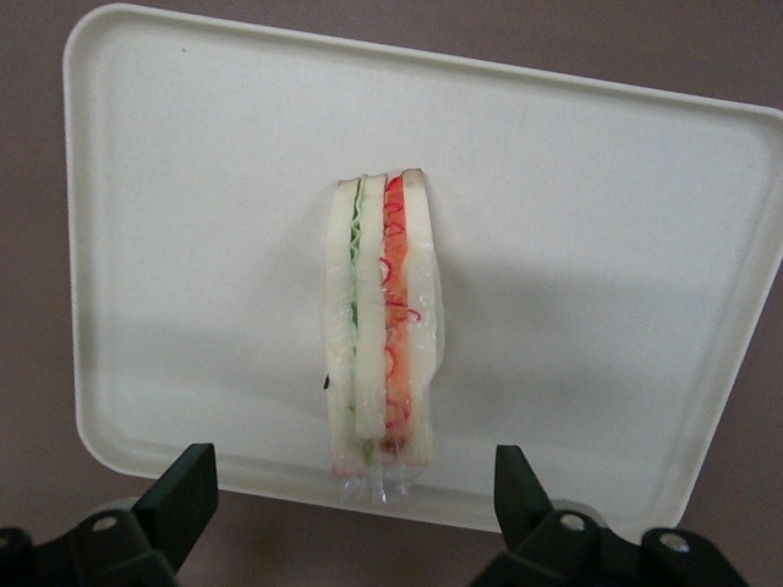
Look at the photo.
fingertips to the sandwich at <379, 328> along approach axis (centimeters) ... 4.9
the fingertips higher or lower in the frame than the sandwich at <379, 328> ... lower
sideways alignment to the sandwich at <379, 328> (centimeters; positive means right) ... 0.6
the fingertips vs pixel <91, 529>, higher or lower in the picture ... higher
